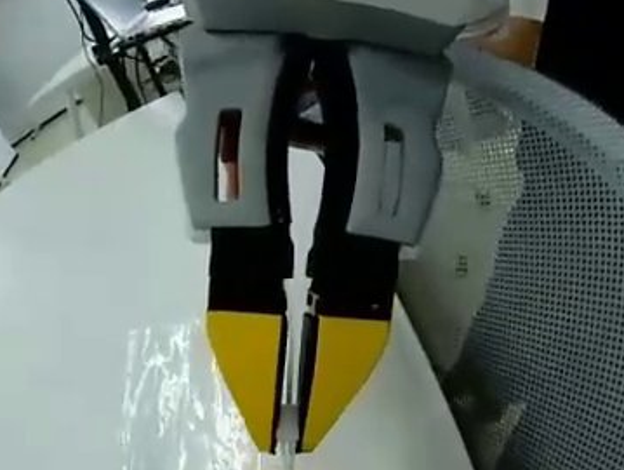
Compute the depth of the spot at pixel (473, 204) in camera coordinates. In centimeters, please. 24 cm
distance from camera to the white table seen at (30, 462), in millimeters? 210 mm
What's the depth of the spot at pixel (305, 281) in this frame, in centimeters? 29 cm
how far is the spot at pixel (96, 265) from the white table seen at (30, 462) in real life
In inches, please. 9 in
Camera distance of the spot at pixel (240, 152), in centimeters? 10 cm
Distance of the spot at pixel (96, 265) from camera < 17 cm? no
